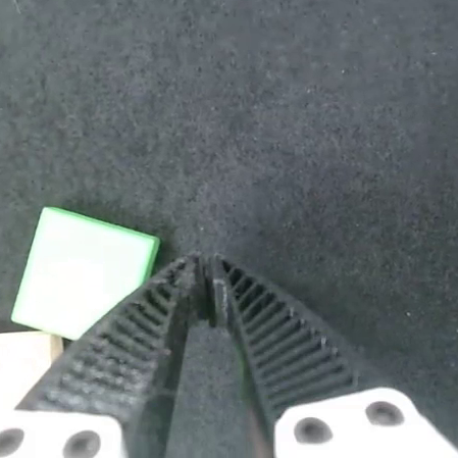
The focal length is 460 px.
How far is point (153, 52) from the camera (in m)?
0.145
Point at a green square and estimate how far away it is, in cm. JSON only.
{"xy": [86, 268], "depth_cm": 13.7}
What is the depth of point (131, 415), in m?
0.078
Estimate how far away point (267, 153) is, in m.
0.142
